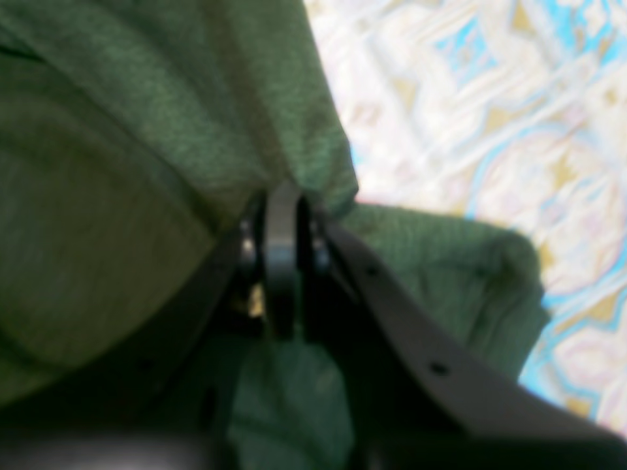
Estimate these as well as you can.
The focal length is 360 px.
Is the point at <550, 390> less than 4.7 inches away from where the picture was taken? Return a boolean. False
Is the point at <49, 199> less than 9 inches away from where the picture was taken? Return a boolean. True
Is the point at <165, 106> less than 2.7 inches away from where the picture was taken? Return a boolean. False
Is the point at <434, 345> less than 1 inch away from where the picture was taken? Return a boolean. False
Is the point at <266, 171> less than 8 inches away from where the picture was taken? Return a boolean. True
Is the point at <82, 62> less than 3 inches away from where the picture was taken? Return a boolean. False
